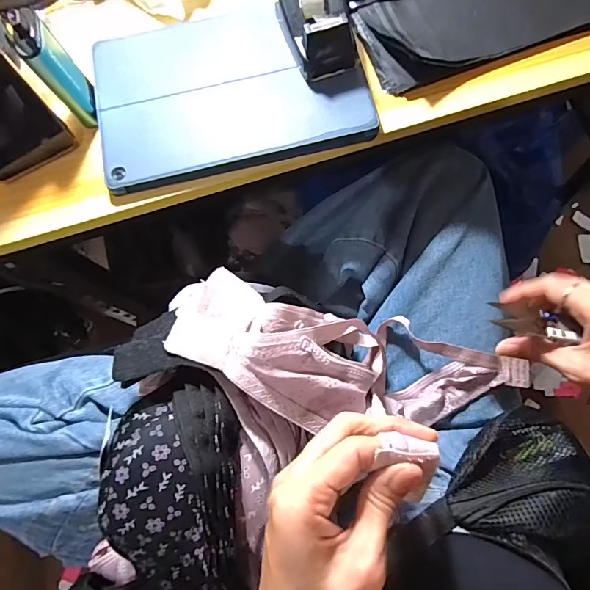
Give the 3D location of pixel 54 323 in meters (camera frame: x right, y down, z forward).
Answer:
(-0.322, 0.037, 0.600)

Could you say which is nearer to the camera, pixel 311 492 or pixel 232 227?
pixel 311 492

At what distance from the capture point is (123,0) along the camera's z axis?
0.433 metres

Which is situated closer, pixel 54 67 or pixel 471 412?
pixel 54 67

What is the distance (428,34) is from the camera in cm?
37.7

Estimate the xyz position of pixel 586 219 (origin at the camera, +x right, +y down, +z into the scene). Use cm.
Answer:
(72.9, -18.8, 100.2)

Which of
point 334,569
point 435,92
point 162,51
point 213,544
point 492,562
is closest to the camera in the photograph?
point 334,569

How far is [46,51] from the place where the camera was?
0.332m

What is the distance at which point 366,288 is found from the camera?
1.458ft

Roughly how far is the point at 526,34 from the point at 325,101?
0.633ft

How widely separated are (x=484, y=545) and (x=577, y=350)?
0.551 feet

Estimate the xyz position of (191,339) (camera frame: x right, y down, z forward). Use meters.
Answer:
(-0.073, 0.031, 0.310)

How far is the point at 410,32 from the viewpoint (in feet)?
1.250

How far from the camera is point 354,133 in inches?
14.28

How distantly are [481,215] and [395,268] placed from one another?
113mm

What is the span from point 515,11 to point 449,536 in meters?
0.460

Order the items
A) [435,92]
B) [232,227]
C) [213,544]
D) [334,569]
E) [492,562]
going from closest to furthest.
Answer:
[334,569] → [213,544] → [492,562] → [435,92] → [232,227]

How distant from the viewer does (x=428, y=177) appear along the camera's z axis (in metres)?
0.455

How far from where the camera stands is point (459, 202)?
44.1 cm

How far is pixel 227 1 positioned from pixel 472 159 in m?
0.302

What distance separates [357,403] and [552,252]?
95.6cm

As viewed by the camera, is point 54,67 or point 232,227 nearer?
point 54,67

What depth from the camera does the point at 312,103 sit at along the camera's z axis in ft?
1.224
